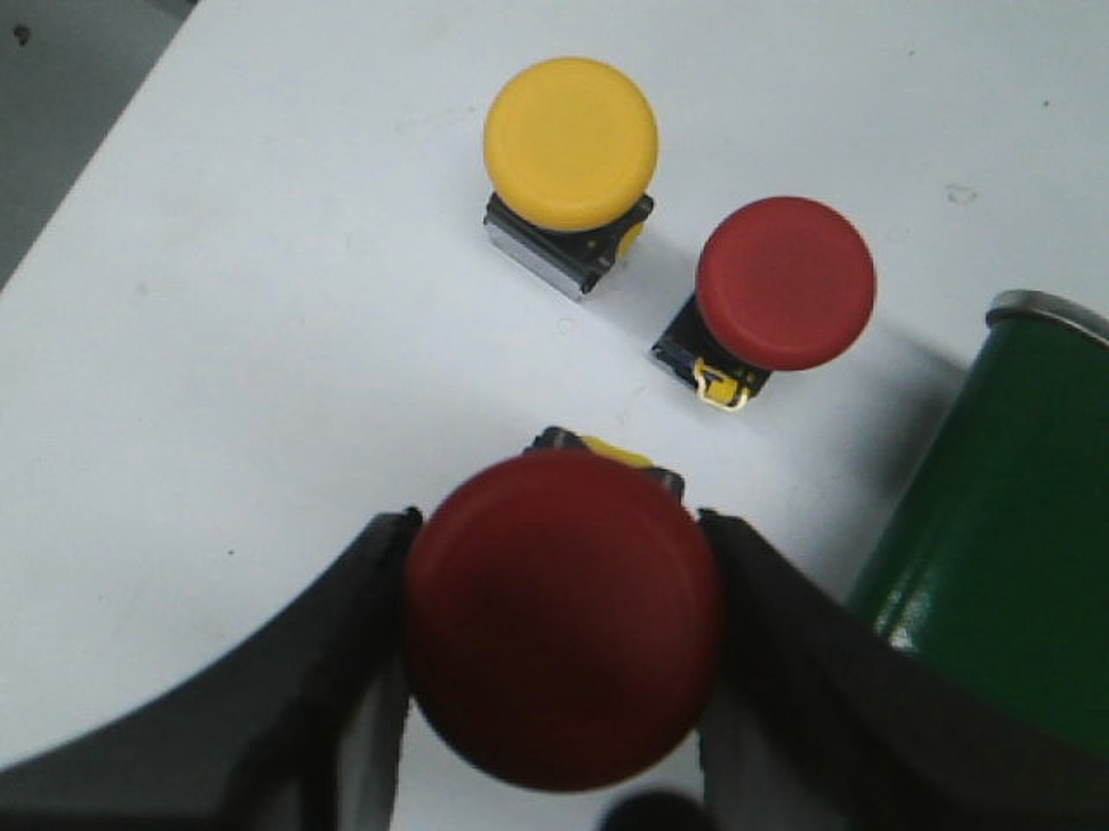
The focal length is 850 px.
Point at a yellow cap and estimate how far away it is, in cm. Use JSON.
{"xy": [572, 137], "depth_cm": 18.5}
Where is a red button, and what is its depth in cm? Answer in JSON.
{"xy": [787, 281], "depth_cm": 18.2}
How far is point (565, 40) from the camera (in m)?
0.268
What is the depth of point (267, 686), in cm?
7.5
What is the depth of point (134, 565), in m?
0.245
